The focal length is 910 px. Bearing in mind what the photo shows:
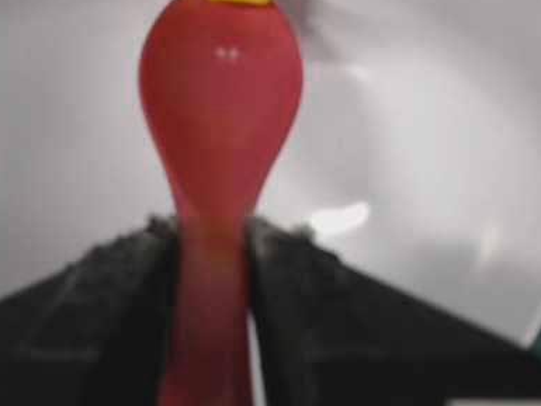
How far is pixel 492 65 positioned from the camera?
0.698 feet

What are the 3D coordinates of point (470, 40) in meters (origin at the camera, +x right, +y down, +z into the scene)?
(0.047, -0.038, 0.216)

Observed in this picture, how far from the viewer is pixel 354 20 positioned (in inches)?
9.21

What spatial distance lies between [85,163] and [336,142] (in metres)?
0.067

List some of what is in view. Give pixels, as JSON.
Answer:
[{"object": "spoon", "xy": [221, 111]}]

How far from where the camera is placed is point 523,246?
0.206 meters

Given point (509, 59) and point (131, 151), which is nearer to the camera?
point (509, 59)

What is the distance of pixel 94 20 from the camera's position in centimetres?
23.2

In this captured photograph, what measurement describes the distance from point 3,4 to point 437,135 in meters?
0.111

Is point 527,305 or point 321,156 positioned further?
point 321,156

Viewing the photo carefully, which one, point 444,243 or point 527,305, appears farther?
point 444,243

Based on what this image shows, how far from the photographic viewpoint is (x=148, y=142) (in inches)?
9.63

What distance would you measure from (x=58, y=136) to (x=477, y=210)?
10.9 cm

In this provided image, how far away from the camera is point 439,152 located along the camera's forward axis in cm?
23.1

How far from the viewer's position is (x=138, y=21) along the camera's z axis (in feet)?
0.770

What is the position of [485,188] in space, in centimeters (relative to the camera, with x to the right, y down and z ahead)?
(5.1, -0.3, 22.0)

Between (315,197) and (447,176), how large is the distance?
3.6 centimetres

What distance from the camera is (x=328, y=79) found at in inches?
9.43
